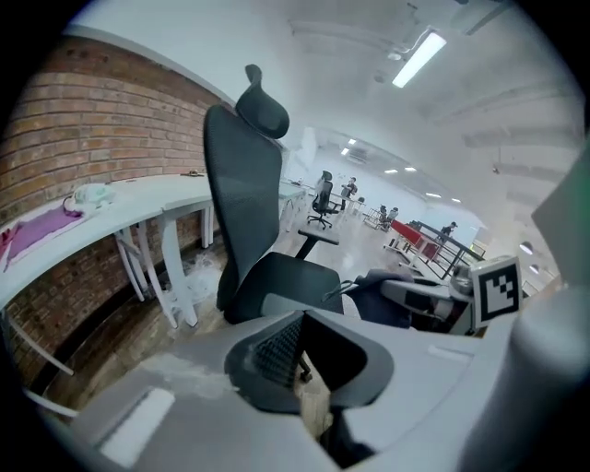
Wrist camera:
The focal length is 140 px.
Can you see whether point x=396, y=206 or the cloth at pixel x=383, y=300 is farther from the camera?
point x=396, y=206

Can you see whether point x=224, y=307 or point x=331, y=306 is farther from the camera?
point x=331, y=306

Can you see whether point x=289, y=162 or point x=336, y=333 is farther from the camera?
point x=289, y=162

